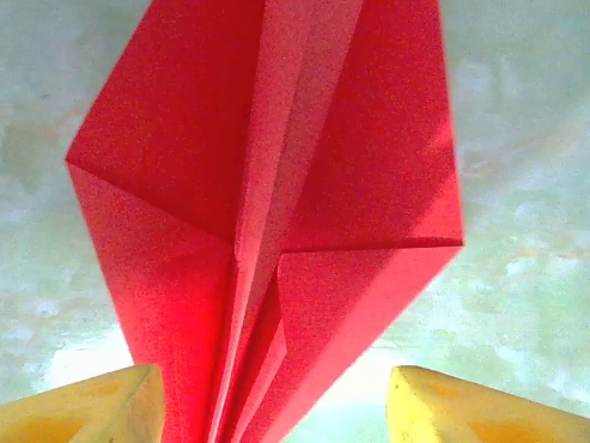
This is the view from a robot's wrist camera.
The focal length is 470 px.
Prompt: 20 cm — is the paper plane located at <269, 165> closer than that to the camera? (yes/no)
Response: Yes

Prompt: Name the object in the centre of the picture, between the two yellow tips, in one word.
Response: Plane

Prompt: Assess if the spot at pixel <460, 254> is at a larger distance from the camera than the spot at pixel <218, 19>. (yes/no)
Response: Yes

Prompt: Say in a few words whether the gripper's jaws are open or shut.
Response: Open, spread wide apart

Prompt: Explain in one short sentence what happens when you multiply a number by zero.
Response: Any number multiplied by zero gives zero.

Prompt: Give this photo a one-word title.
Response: Origami

Prompt: Please tell me the depth of the spot at pixel <105, 302> as seen from the camera.
Response: Around 14.7 cm.

